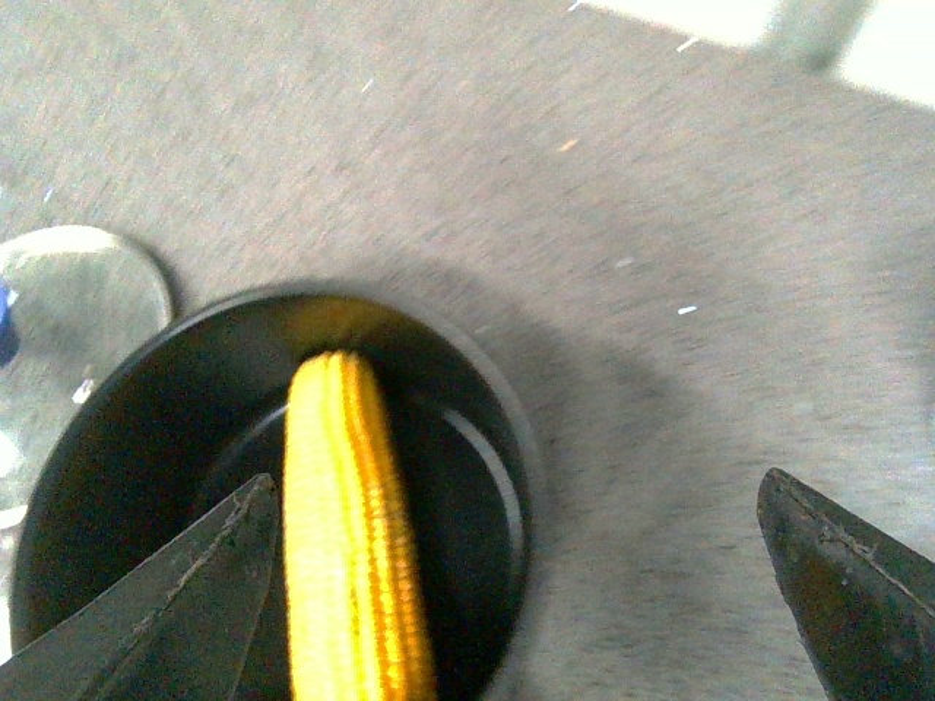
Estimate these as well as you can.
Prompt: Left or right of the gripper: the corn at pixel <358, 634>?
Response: left

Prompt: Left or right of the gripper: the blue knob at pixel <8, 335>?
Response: left

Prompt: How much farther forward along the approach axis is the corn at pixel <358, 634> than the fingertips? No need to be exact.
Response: 5 centimeters

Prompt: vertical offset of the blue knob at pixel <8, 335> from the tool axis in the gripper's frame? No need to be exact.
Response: 6 centimeters down

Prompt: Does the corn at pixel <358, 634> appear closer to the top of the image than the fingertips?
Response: no

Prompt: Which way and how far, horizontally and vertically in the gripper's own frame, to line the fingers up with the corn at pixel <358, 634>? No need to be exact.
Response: 4 centimeters left / 11 centimeters down

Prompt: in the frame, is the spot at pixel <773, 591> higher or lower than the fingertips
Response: lower

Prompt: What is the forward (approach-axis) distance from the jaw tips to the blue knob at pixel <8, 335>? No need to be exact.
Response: 17 centimeters

